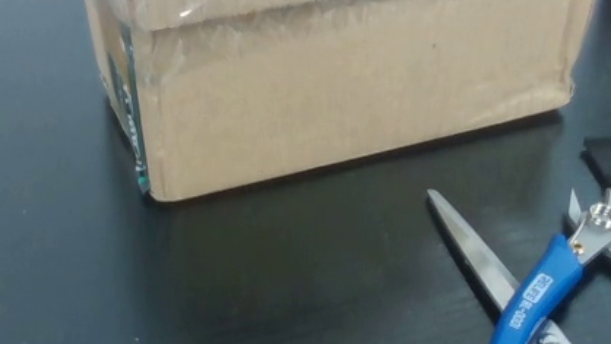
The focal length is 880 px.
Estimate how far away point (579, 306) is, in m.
0.308
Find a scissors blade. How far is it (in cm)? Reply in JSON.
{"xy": [491, 271], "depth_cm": 31.8}
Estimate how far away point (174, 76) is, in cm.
32.7
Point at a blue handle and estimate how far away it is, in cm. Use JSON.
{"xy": [550, 284], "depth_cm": 30.0}
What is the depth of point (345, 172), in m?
0.374
